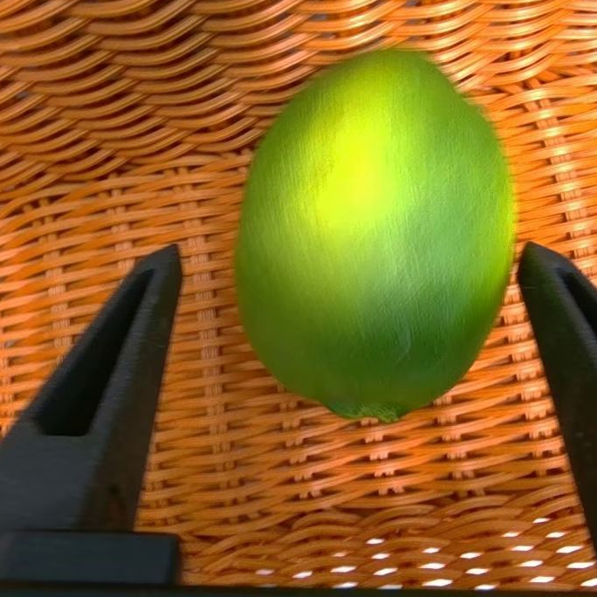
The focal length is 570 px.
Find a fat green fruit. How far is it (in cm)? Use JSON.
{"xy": [377, 237], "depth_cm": 12.1}
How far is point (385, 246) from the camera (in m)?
0.121
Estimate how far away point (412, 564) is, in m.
0.157
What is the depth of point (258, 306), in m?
0.138
